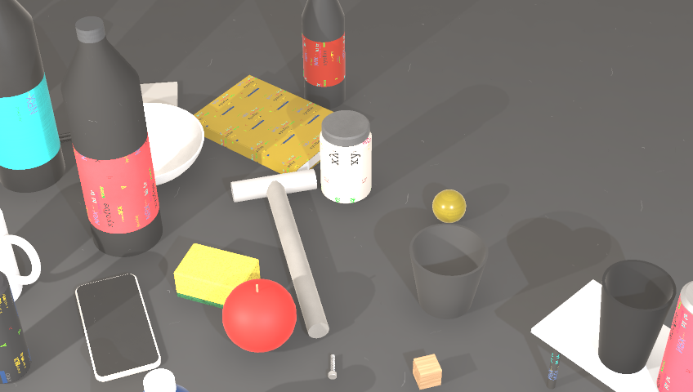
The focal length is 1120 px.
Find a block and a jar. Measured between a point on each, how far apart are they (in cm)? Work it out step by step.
Block: at (426, 371), depth ≈ 121.0 cm
Jar: at (346, 157), depth ≈ 139.8 cm
Difference across the image ≈ 25.5 cm
Depth difference = 139.8 − 121.0 = 18.8 cm
Straight-line distance = √(difference across the image² + depth difference²) = √(25.5² + 18.8²) = 31.7 cm
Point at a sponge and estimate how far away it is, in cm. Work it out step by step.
Location: (212, 274)
Edge pixels: (209, 305), (222, 251)
Span in the image = √((222 − 209)² + (305 − 251)²) = 56 px
Real span ≈ 6.6 cm
Distance from the camera = focal length × real span / span in the image = 1120 × 6.6 / 56 = 132.0 cm
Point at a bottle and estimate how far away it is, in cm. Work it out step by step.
Location: (111, 144)
Edge pixels: (72, 143), (146, 129)
Span in the image = √((146 − 72)² + (143 − 129)²) = 75 px
Real span ≈ 8.5 cm
Distance from the camera = focal length × real span / span in the image = 1120 × 8.5 / 75 = 126.9 cm
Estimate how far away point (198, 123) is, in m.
1.52
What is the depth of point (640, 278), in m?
1.12
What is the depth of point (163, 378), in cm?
107.0
